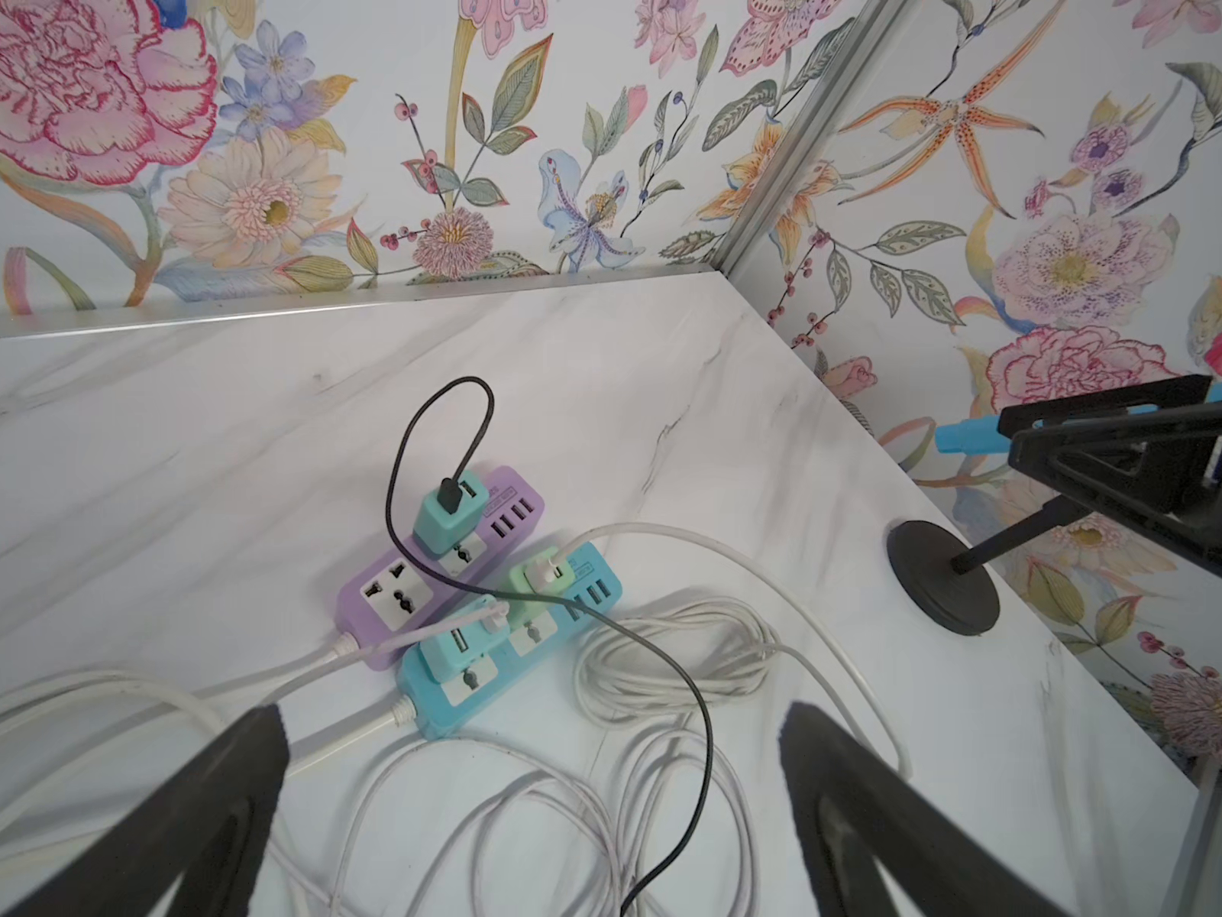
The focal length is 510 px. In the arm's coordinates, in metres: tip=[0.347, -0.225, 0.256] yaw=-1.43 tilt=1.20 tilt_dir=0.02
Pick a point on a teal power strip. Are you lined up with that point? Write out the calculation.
Teal power strip: at (448, 701)
Where the gripper would land, going straight down: (400, 855)
Error right in the image ≈ 0.013 m
Error up in the image ≈ 0.064 m
Image right, in the arm's axes = (cos(yaw), sin(yaw)) = (cos(-1.43), sin(-1.43)) = (0.140, -0.990)
Image up, in the arm's axes = (-sin(yaw), cos(yaw)) = (0.990, 0.140)
Move = error right × image right + error up × image up = 0.013 × (0.140, -0.990) + 0.064 × (0.990, 0.140) = (0.065, -0.004) m
Target = tip + move = (0.347, -0.225) + (0.065, -0.004) = (0.412, -0.229) m
Length of the move = √(0.065² + (-0.004)²) = 0.065 m
Lined up (within 0.02 m)? 0.065 ≥ 0.02, so no
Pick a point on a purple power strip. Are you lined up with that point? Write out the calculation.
Purple power strip: at (392, 600)
Where the gripper would land, going straight down: (400, 855)
Error right in the image ≈ -0.028 m
Error up in the image ≈ 0.115 m
Image right, in the arm's axes = (cos(yaw), sin(yaw)) = (cos(-1.43), sin(-1.43)) = (0.140, -0.990)
Image up, in the arm's axes = (-sin(yaw), cos(yaw)) = (0.990, 0.140)
Move = error right × image right + error up × image up = -0.028 × (0.140, -0.990) + 0.115 × (0.990, 0.140) = (0.110, 0.044) m
Target = tip + move = (0.347, -0.225) + (0.110, 0.044) = (0.457, -0.181) m
Length of the move = √(0.110² + 0.044²) = 0.118 m
Lined up (within 0.02 m)? 0.118 ≥ 0.02, so no
